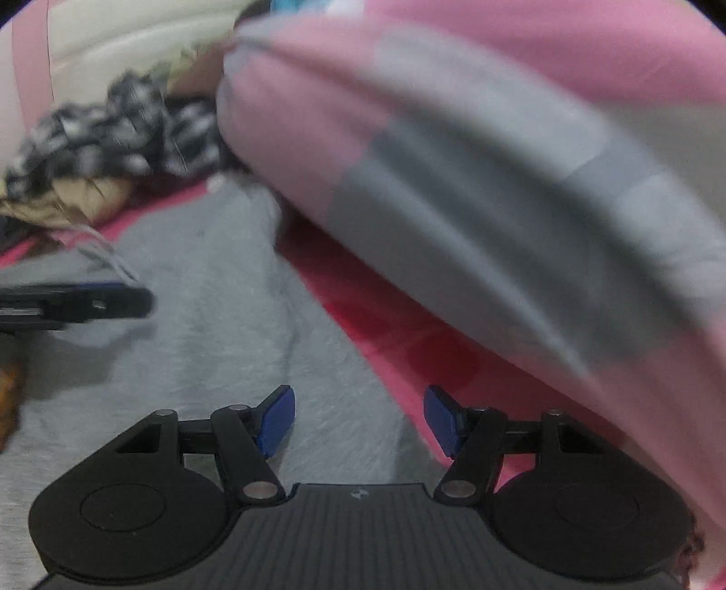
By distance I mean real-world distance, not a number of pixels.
Straight-line distance, the spot at pixel column 122, row 158 to the spot at pixel column 530, row 538? No need to be exact. Tell me briefly.
Answer: Around 440 millimeters, point to point.
Depth ordering question: the spot at pixel column 301, row 469 in front of the spot at pixel column 122, row 158 relative to the camera?
Answer: yes
what is distance between the spot at pixel column 372, row 506 and the spot at pixel column 301, row 469
No need to be exact. Tell me briefly.
Answer: Estimated: 114 millimeters.
how far away is the spot at pixel column 164, row 190 from the camera in this shot
No need to be exact. Tell me briefly.
Answer: About 333 millimeters from the camera.
the spot at pixel column 153, row 216 further from lens than the spot at pixel column 335, row 522
Answer: yes
